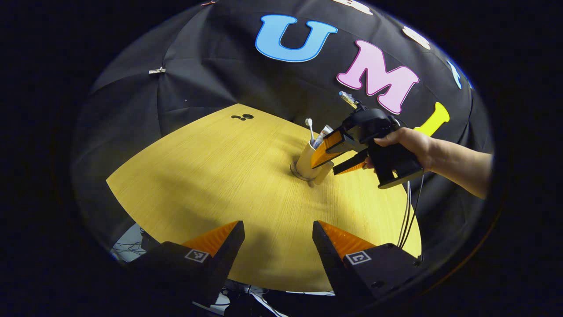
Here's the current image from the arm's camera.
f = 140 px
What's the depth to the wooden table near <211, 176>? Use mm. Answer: approximately 301 millimetres
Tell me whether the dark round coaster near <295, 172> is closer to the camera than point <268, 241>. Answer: no
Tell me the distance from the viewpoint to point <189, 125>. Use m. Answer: approximately 0.417 metres
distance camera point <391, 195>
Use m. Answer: approximately 0.482 metres
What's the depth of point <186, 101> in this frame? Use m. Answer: approximately 0.539 metres
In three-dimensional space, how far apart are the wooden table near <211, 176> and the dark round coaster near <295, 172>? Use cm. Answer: approximately 23.1 centimetres
